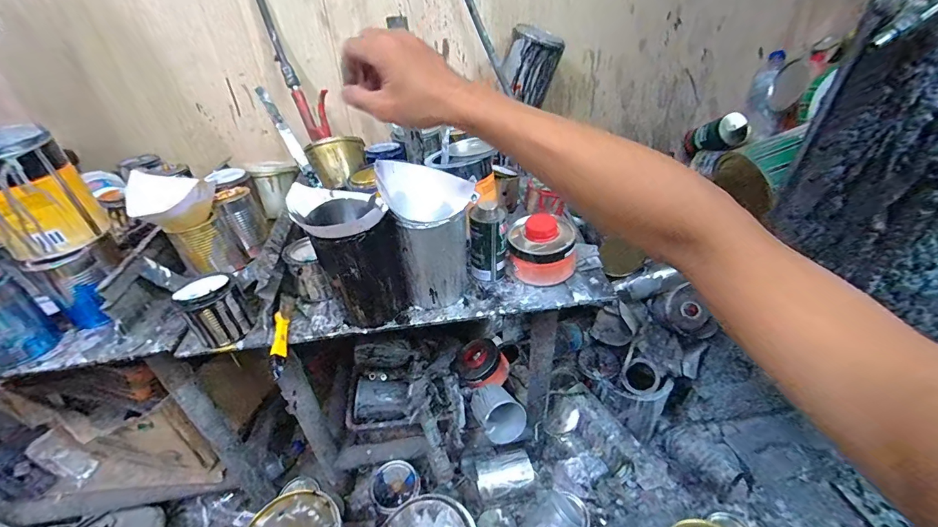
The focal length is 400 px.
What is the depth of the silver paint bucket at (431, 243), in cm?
54.5
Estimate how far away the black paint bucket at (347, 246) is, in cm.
52.6
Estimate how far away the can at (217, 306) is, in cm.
52.5
